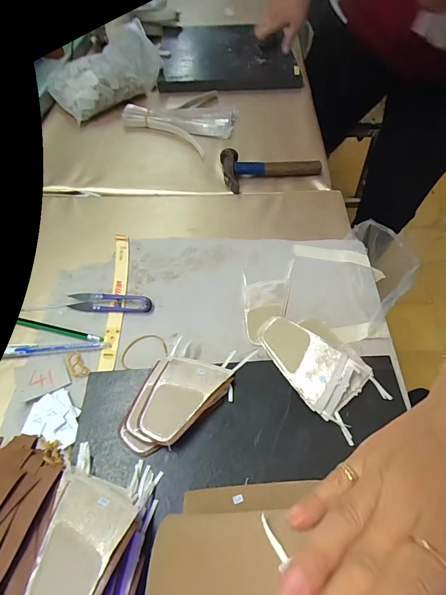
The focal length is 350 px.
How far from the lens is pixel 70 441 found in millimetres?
334

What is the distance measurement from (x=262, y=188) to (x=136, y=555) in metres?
0.483

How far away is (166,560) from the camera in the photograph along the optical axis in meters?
0.174

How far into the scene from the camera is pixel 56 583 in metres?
0.220

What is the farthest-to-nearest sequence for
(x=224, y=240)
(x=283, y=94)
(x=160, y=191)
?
(x=283, y=94) > (x=160, y=191) > (x=224, y=240)

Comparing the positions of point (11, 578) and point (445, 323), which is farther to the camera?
point (445, 323)

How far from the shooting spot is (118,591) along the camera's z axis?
24.2cm

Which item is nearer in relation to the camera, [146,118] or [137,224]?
[137,224]

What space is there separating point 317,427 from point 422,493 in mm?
154

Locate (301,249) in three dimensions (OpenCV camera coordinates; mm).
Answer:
(104, -65, 470)

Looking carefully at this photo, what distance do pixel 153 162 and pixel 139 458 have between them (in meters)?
0.478

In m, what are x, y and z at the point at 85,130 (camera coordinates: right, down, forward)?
(-0.255, -0.308, 0.653)

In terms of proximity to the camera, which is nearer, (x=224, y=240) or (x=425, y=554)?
(x=425, y=554)

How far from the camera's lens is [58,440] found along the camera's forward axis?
1.093ft

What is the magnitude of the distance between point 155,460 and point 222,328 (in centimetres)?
15.6

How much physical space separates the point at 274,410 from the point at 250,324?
111 mm

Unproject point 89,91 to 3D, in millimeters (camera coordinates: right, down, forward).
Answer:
(-243, -373, 640)

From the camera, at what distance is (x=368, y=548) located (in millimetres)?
157

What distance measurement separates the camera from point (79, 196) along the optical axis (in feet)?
1.790

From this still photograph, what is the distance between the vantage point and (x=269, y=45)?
77.0 cm

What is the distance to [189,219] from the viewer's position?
0.511m

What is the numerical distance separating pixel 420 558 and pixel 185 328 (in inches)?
11.68

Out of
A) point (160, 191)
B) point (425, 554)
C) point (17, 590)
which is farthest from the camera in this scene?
point (160, 191)
